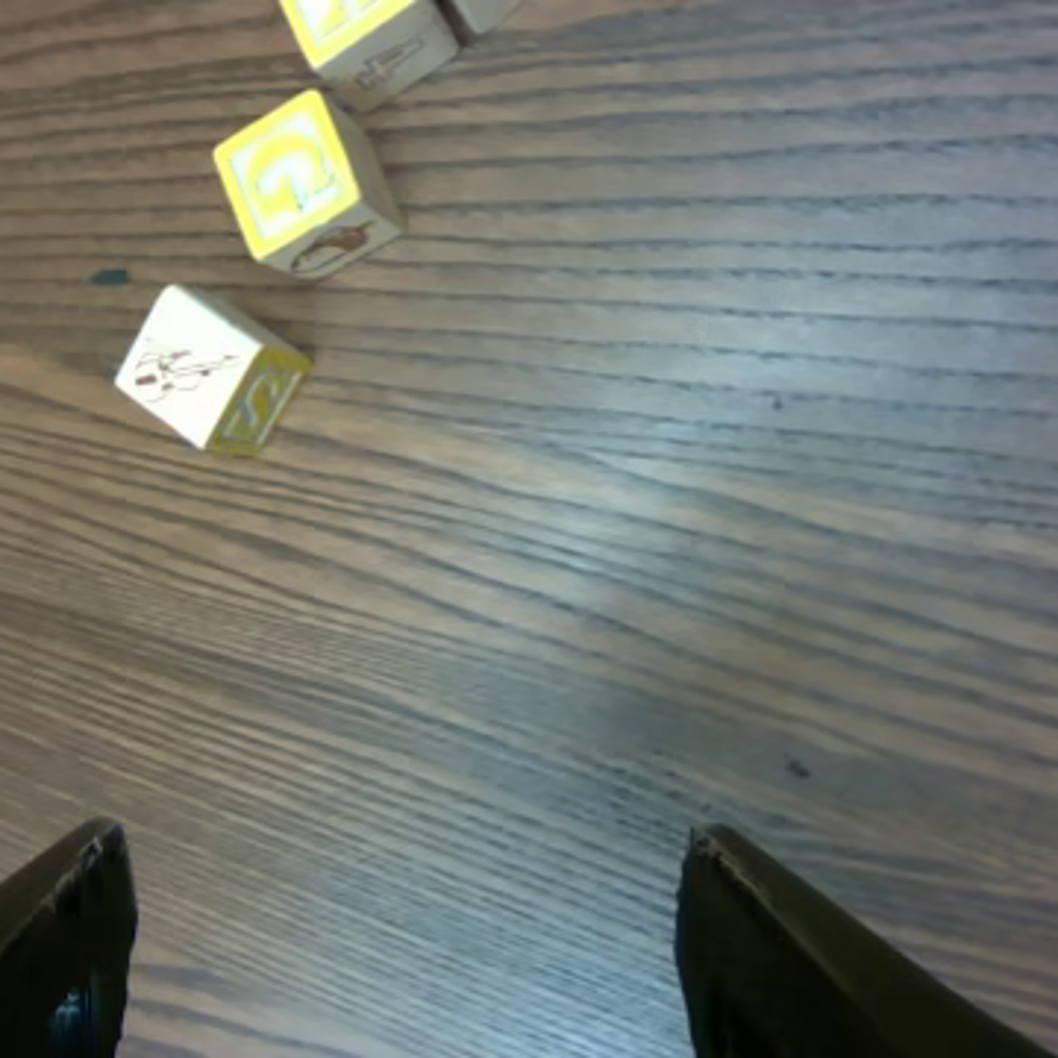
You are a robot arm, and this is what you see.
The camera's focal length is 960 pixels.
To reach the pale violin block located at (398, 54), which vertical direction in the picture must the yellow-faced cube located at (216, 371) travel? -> up
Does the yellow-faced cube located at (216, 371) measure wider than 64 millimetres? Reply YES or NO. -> NO
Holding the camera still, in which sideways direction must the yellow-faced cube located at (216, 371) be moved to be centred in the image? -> right
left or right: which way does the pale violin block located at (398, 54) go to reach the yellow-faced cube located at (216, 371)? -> left
